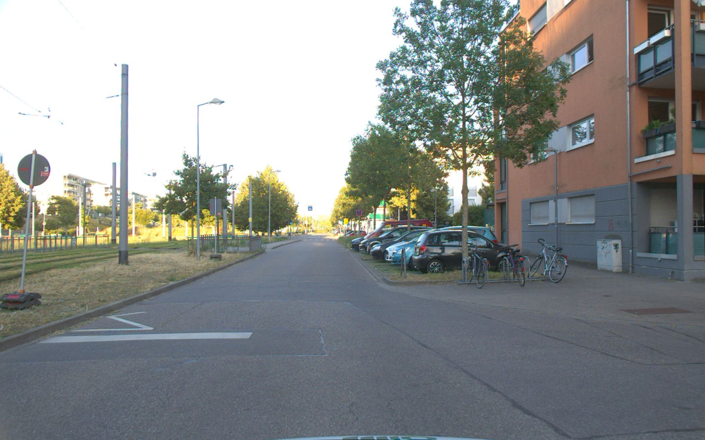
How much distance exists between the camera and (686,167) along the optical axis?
16214 millimetres

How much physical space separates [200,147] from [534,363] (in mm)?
23935

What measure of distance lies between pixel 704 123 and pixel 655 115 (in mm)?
5352

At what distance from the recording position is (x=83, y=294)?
547 inches

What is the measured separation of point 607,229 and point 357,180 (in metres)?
30.9

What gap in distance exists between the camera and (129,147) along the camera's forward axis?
23527mm

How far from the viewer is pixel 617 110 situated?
19.9 m

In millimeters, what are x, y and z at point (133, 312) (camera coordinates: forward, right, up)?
(11607, -4402, -1802)

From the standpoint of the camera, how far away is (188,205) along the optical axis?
31321mm

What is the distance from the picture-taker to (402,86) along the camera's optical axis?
18764mm

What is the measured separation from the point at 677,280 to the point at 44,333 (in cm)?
1532

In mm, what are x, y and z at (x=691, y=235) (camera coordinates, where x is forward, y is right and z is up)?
(16136, 9072, -501)

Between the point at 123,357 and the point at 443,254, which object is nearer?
the point at 123,357

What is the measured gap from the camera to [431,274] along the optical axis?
18.8 metres

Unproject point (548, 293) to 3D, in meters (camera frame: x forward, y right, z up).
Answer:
(14.59, 4.66, -1.80)

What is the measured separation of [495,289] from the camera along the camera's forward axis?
50.9ft

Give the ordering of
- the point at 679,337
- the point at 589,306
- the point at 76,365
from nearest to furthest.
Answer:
the point at 76,365, the point at 679,337, the point at 589,306

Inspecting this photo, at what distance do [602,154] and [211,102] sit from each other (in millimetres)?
17631

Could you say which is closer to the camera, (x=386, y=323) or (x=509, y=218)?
(x=386, y=323)

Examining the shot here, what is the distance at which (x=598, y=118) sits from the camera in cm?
2138

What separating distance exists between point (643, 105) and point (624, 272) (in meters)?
5.07

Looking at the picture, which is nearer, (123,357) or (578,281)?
(123,357)

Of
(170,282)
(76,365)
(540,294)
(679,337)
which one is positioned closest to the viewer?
(76,365)
